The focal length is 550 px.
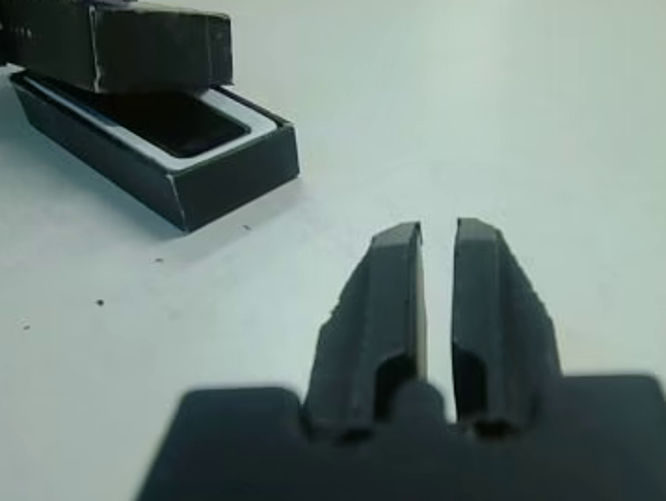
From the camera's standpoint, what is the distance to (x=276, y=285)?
6.79 inches

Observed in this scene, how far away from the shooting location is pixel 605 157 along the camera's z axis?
221 millimetres

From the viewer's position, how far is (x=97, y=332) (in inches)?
6.38

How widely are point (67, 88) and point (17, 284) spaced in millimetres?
83

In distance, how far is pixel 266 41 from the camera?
32.4 cm

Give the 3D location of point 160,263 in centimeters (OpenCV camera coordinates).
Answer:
(-5.2, 0.4, 18.2)

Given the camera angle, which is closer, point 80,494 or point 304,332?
point 80,494

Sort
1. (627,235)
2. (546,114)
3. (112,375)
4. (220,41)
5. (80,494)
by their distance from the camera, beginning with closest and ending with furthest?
(80,494) < (112,375) < (627,235) < (220,41) < (546,114)

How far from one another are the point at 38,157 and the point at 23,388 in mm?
114

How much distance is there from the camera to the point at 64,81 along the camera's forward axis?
0.685 feet

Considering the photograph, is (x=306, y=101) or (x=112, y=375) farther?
(x=306, y=101)

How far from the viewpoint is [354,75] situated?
288mm

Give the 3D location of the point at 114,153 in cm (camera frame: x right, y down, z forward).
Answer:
(-7.2, -3.3, 20.3)

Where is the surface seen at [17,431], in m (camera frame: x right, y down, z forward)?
(-0.071, 0.041, 0.140)

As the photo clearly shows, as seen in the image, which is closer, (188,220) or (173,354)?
(173,354)

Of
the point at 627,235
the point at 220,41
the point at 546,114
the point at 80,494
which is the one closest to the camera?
the point at 80,494

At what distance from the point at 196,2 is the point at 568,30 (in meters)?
0.238

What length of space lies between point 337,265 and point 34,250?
0.305ft

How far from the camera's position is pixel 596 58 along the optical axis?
300 mm

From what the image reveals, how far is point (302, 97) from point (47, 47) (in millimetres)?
101

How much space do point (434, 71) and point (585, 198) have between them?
0.126 metres

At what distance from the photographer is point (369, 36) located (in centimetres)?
32.9

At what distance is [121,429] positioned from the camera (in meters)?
0.139
